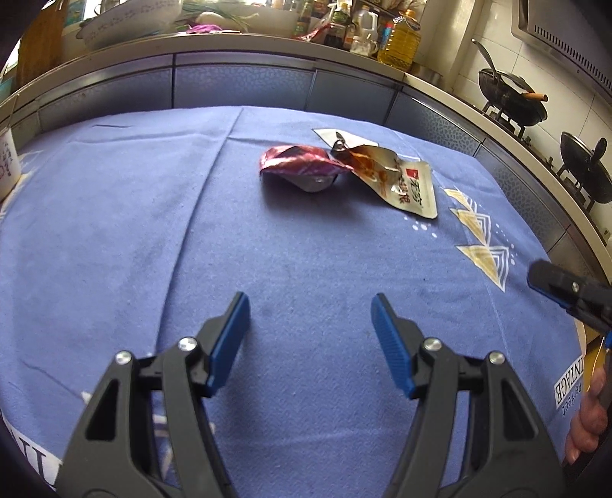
What's the range from the camera to the torn silver snack pouch at (397, 179) in millimeters?
Approx. 227 mm.
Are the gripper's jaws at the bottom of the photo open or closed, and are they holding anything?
Open and holding nothing
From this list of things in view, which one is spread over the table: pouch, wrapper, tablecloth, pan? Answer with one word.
Tablecloth
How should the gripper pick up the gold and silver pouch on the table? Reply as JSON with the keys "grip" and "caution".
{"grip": "pinch it gently by an edge", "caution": "avoid squeezing the middle in case anything is left inside"}
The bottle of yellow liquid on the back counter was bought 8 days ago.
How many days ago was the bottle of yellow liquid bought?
The bottle of yellow liquid was bought 8 days ago.
